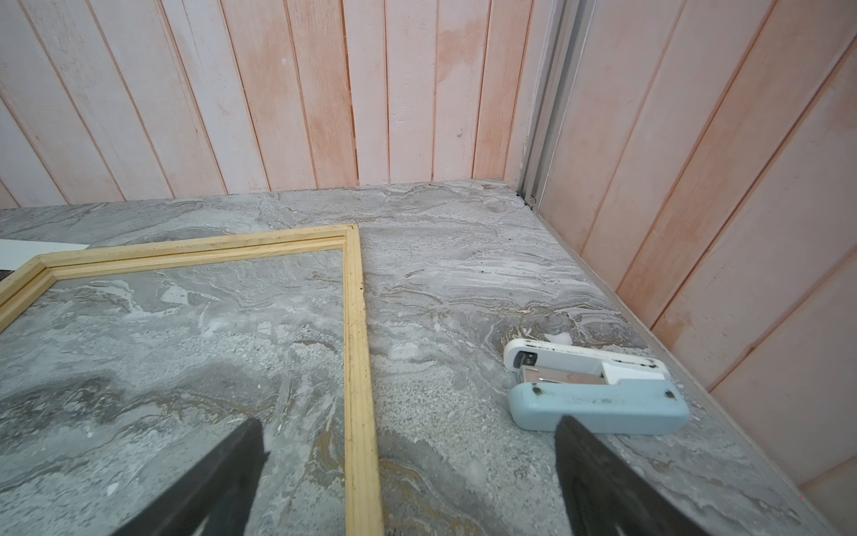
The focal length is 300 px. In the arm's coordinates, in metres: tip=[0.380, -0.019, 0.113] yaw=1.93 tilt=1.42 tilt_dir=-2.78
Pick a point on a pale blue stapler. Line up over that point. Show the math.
Pale blue stapler: at (617, 391)
Spot straight below the gripper: below the image
Error right in the image ≈ 0.129 m
Error up in the image ≈ 0.057 m
Image right, in the arm's axes = (cos(yaw), sin(yaw)) = (cos(1.93), sin(1.93)) = (-0.352, 0.936)
Image up, in the arm's axes = (-sin(yaw), cos(yaw)) = (-0.936, -0.352)
Move = error right × image right + error up × image up = 0.129 × (-0.352, 0.936) + 0.057 × (-0.936, -0.352) = (-0.099, 0.101) m
New position = tip + move = (0.380, -0.019) + (-0.099, 0.101) = (0.281, 0.082) m
Distance to move = √((-0.099)² + 0.101²) = 0.141 m
Already lined up (within 0.02 m)? 0.141 ≥ 0.02, so no
